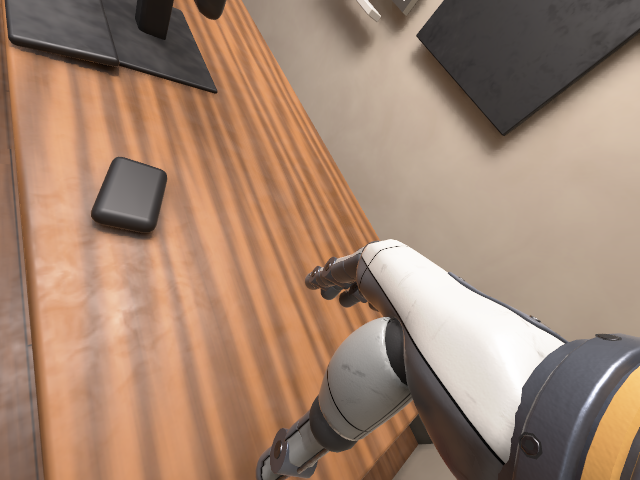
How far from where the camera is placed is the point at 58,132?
16.75 inches

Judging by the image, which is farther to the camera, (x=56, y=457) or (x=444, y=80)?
(x=444, y=80)

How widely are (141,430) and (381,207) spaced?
1335 mm

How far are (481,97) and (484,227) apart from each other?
50.2 cm

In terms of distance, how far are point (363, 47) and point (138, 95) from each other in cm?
130.4

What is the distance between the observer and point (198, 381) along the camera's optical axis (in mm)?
358

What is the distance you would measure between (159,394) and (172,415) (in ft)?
0.095

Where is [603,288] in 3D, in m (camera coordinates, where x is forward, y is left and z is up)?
(0.900, -0.932, -0.159)

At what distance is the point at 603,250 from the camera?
35.15 inches

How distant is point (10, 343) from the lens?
78.3cm

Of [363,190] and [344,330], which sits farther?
[363,190]

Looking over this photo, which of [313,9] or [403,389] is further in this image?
[313,9]

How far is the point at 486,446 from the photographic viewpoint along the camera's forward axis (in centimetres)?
5.8

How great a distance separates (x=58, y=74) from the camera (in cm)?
48.0

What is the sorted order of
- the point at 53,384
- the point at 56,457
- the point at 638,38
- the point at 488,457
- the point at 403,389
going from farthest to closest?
the point at 638,38
the point at 53,384
the point at 56,457
the point at 403,389
the point at 488,457

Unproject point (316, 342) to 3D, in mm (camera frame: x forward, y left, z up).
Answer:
(494, 6, -185)

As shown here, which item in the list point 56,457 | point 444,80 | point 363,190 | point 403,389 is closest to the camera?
point 403,389

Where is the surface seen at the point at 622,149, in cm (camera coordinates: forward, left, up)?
(84.4, -93.2, 27.9)

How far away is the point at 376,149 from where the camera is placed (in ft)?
4.783

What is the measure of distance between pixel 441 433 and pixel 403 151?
1422 mm

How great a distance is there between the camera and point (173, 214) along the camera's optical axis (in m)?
0.465

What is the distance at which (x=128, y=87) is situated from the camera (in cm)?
55.7

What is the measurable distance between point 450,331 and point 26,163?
549 mm
